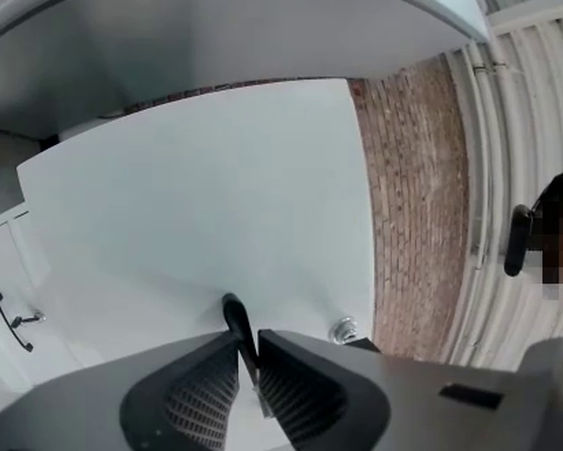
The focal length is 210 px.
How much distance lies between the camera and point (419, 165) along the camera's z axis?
45.58 inches

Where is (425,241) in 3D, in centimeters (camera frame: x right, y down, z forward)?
(96.9, 10.2, 129.4)

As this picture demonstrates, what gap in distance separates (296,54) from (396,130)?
76.4 cm

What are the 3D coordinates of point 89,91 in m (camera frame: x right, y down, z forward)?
(-0.475, -0.364, 0.338)

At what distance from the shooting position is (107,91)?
38.2cm

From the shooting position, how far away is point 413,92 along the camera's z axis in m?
1.068

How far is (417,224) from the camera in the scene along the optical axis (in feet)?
4.020

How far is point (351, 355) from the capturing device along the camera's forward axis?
7.4cm

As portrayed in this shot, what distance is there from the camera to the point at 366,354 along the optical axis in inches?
2.90

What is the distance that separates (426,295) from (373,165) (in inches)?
44.82

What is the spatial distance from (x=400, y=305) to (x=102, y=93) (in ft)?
6.060

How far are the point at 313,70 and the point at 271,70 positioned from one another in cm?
17.4

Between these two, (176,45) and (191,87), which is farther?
(191,87)

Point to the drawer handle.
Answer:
[236,320]

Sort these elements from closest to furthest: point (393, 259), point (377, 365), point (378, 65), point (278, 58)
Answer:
point (377, 365)
point (278, 58)
point (378, 65)
point (393, 259)

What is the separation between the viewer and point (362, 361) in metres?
0.069

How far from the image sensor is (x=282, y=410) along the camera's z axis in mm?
81

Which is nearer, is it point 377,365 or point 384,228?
point 377,365
